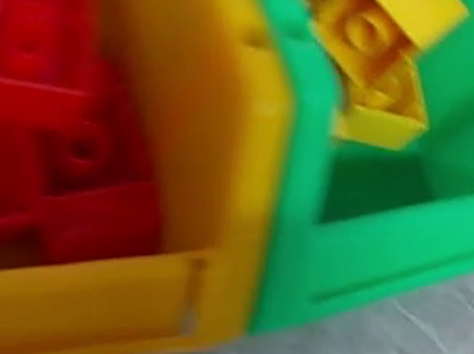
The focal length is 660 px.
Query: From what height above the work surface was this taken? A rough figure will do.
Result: approximately 0.18 m
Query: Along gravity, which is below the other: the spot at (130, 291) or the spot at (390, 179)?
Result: the spot at (390, 179)
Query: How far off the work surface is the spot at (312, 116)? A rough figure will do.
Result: approximately 0.08 m
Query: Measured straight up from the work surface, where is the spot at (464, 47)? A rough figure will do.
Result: approximately 0.04 m
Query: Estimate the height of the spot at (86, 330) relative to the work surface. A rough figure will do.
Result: approximately 0.04 m
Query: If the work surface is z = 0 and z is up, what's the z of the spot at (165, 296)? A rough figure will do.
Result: approximately 0.04 m
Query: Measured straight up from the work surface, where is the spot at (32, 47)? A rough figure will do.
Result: approximately 0.05 m
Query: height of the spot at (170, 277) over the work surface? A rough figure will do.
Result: approximately 0.04 m
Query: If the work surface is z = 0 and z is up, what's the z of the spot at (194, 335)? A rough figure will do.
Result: approximately 0.03 m
